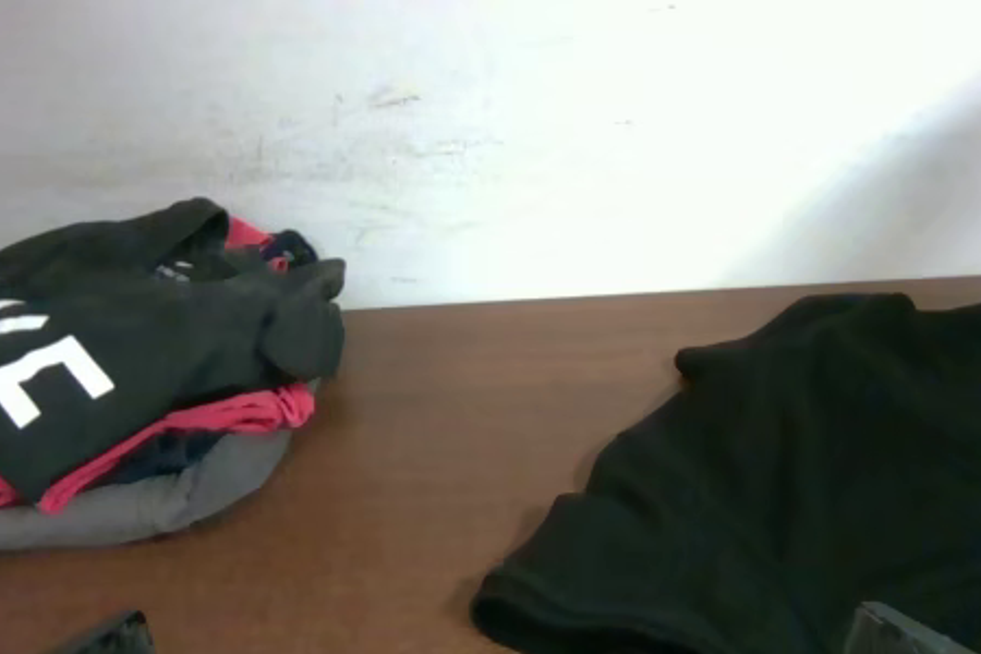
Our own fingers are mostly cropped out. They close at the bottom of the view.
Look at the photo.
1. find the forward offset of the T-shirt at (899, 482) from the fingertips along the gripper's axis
The gripper's remaining advance to be level with the T-shirt at (899, 482) is 248 mm.
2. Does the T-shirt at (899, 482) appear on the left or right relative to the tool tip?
To grasp the T-shirt at (899, 482), the jaws have to slide right.
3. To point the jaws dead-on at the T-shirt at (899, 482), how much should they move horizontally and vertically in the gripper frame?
To center the T-shirt at (899, 482) on the tool axis, the gripper moves 211 mm to the right and 137 mm down.
